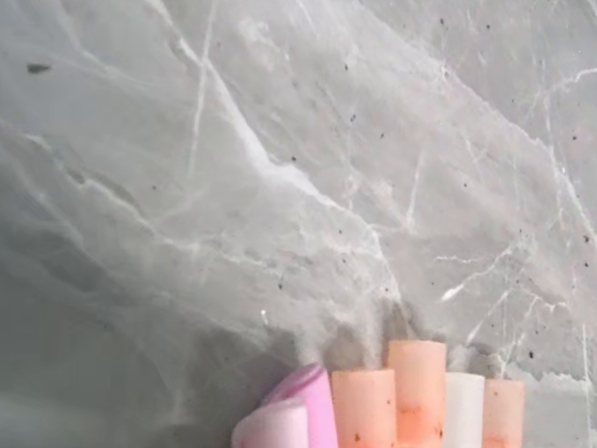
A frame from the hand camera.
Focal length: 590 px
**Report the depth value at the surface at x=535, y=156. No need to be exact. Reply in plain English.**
Roughly 21 centimeters from the viewpoint.

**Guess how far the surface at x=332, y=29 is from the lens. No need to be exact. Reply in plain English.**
That's 16 centimeters.

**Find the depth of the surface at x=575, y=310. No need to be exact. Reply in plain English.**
Around 22 centimeters.

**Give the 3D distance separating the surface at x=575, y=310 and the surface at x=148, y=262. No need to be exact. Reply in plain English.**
Straight line: 17 centimeters.

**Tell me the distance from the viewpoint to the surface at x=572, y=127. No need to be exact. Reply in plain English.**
Estimated at 23 centimeters.

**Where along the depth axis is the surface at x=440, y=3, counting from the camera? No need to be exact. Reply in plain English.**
Roughly 19 centimeters.

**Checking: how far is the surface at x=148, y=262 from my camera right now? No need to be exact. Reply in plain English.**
Its depth is about 12 centimeters.

